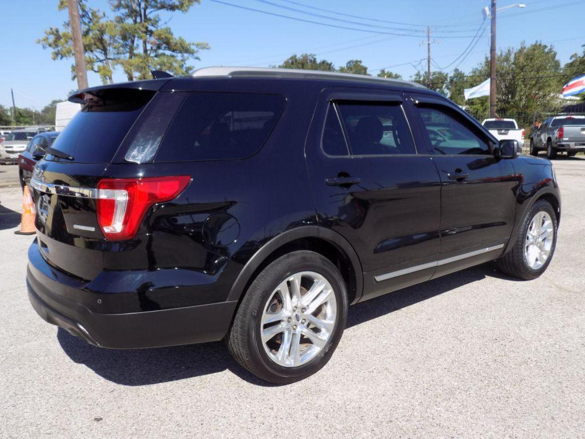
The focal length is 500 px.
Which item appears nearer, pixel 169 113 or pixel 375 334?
pixel 169 113

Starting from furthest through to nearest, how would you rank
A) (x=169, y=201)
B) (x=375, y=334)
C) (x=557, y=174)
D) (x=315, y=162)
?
(x=557, y=174)
(x=375, y=334)
(x=315, y=162)
(x=169, y=201)

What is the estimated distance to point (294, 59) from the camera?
2692 inches

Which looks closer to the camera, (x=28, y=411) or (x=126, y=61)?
(x=28, y=411)

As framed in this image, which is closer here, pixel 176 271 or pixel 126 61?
pixel 176 271

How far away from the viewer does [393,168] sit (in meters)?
3.51

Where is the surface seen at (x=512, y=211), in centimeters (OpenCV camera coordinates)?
(205, -7, 460)

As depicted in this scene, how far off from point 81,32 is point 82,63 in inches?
30.4

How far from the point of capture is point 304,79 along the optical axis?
3271mm

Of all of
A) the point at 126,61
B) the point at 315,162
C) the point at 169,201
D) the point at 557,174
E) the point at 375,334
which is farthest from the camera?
the point at 126,61

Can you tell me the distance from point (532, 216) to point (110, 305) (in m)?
4.08

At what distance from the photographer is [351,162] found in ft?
10.8

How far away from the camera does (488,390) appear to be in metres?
2.96

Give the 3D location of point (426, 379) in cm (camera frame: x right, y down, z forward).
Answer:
(83, 100, 309)

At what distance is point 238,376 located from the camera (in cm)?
319

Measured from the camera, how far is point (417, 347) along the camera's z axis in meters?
3.53

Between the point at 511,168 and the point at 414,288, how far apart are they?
4.72 ft

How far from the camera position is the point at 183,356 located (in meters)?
3.48

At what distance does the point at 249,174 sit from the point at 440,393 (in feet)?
5.61

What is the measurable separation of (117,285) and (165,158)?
69 cm

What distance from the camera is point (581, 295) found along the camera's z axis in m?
4.54

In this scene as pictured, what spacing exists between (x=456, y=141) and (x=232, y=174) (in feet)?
7.64

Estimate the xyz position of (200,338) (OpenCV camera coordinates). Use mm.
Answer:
(-508, 660, 2750)
